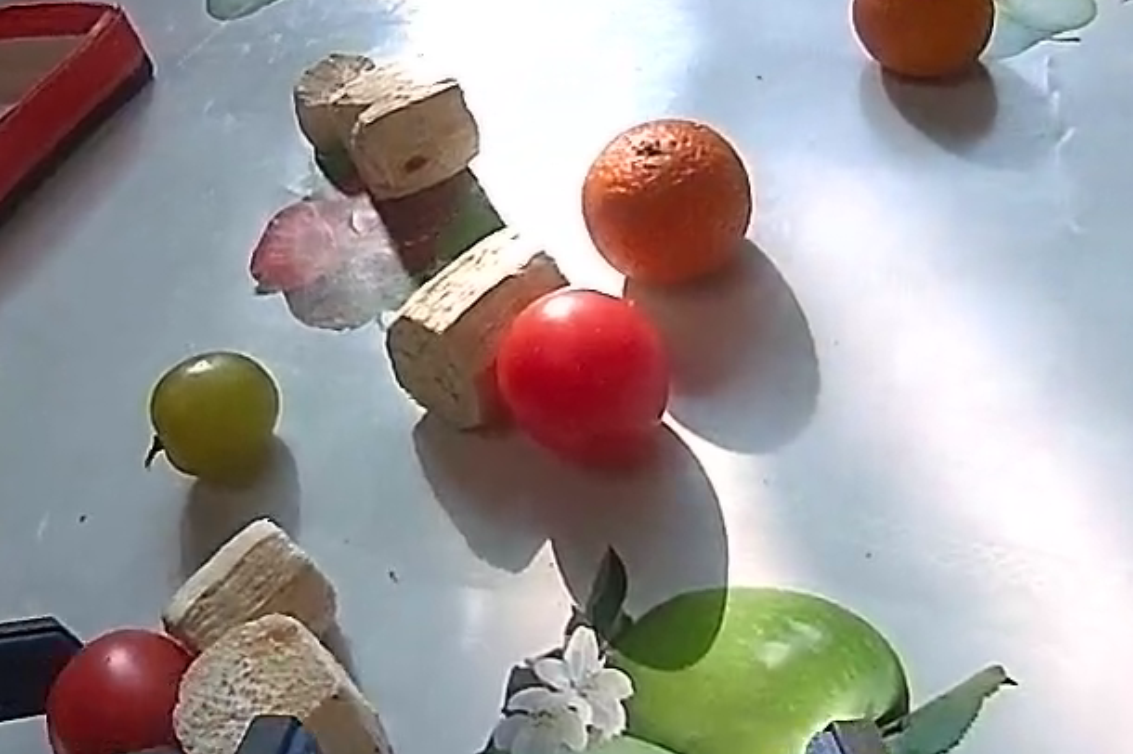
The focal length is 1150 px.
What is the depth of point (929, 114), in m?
0.264
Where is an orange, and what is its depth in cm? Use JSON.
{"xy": [667, 195], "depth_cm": 22.7}
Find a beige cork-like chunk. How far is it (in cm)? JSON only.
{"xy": [439, 338], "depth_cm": 22.0}
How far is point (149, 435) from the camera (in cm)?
26.1
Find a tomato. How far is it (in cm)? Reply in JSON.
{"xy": [584, 372], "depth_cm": 20.5}
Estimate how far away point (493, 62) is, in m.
0.324
